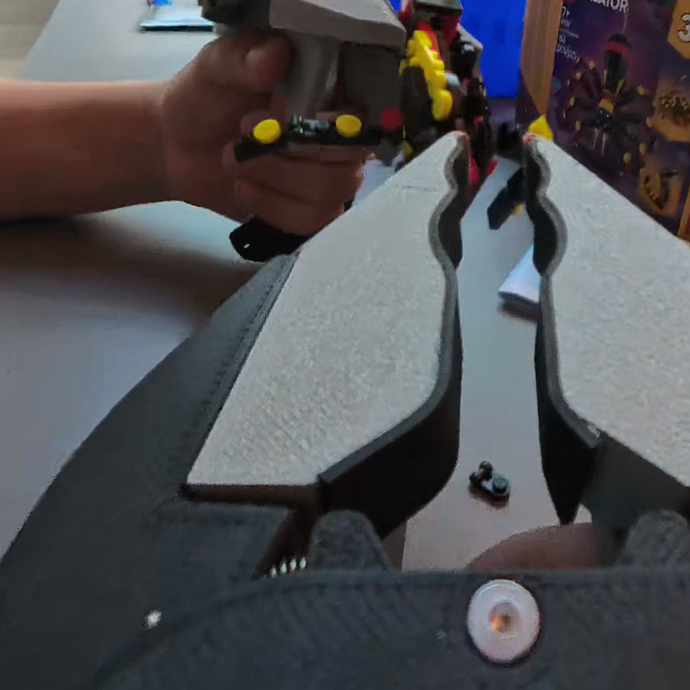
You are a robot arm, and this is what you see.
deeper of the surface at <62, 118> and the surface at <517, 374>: The surface at <62, 118>.
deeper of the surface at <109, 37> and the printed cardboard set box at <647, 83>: The surface at <109, 37>.
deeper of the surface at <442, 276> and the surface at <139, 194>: The surface at <139, 194>.
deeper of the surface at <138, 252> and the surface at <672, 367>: The surface at <138, 252>.
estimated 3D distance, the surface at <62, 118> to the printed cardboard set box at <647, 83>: 31 cm.
